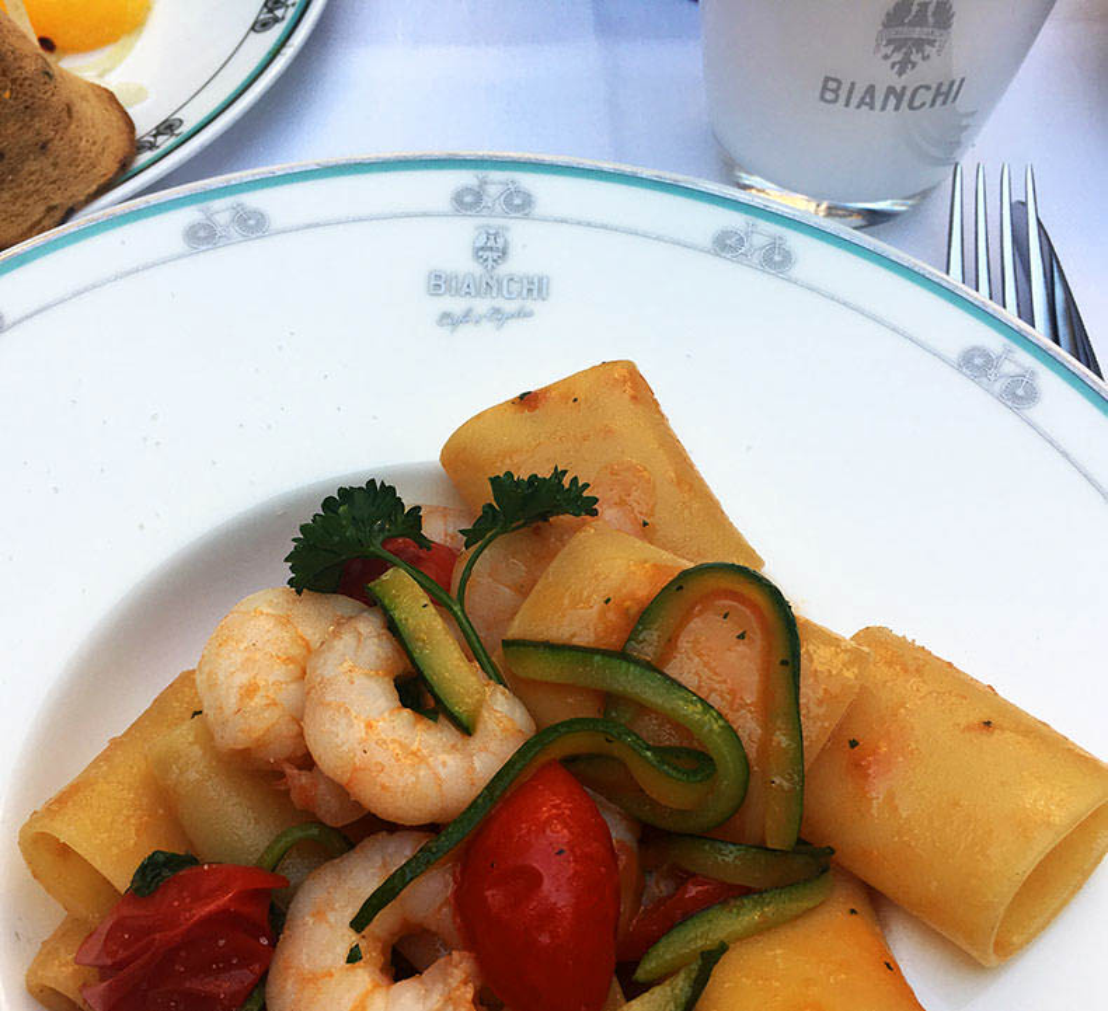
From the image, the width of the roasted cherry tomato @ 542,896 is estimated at 21 millimetres.
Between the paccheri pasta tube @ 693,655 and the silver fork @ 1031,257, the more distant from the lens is the silver fork.
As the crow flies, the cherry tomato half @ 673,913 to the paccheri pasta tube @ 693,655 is 36 millimetres.
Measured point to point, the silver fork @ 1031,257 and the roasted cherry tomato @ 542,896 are 159 millimetres apart.
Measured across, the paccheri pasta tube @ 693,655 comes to 24 millimetres.
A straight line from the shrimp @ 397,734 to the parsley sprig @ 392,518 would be 39 millimetres long.
